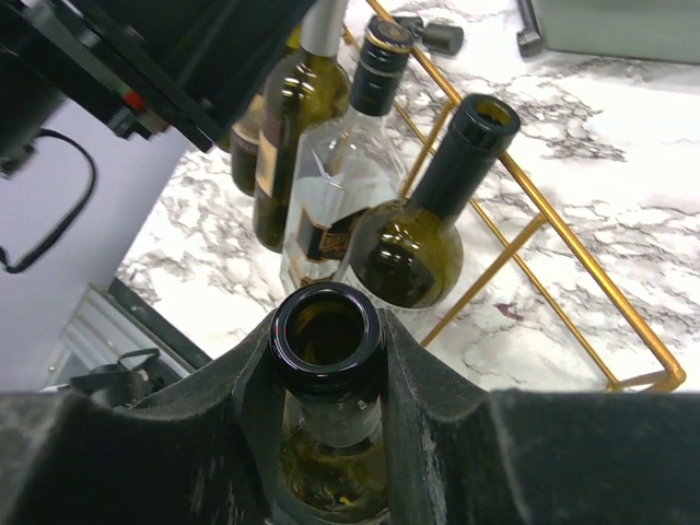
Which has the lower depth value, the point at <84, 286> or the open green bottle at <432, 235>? the open green bottle at <432, 235>
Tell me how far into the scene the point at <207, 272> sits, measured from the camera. 55.8 centimetres
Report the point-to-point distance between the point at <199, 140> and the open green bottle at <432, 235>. 13.9 centimetres
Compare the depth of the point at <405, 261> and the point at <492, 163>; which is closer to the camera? the point at <492, 163>
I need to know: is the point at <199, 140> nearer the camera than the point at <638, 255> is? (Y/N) Y
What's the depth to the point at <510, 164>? 20.4 centimetres
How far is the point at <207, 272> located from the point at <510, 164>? 44.6 centimetres
